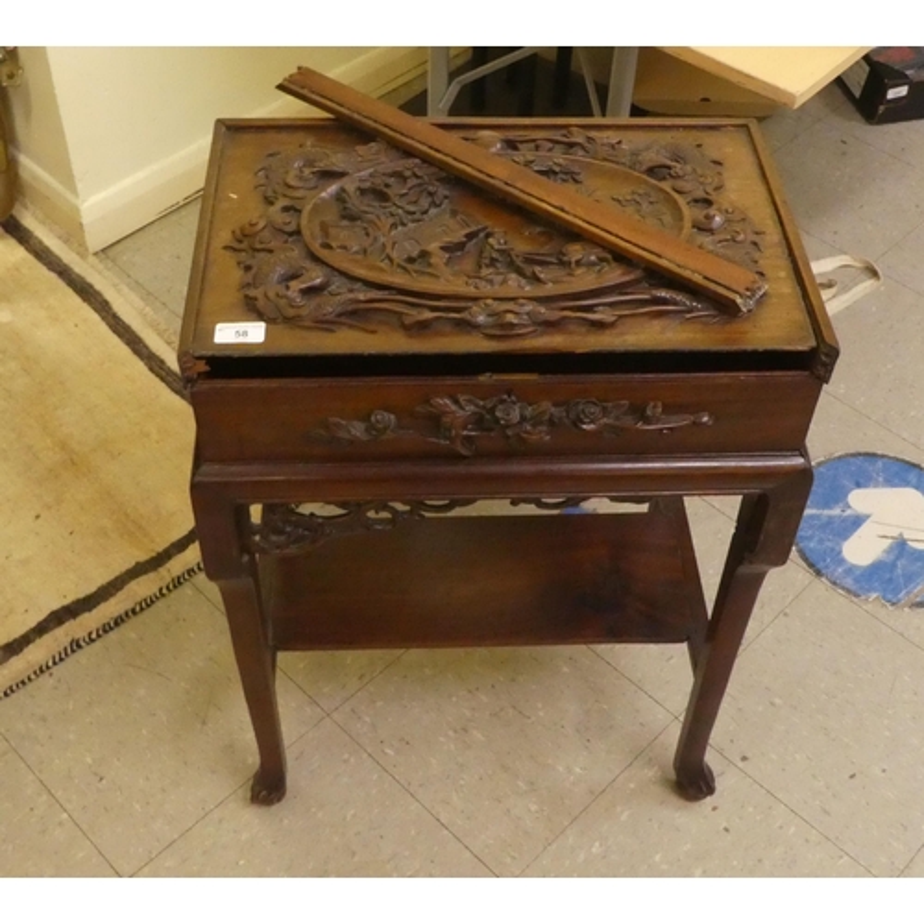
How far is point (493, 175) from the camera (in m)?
0.851
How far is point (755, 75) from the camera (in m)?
1.371
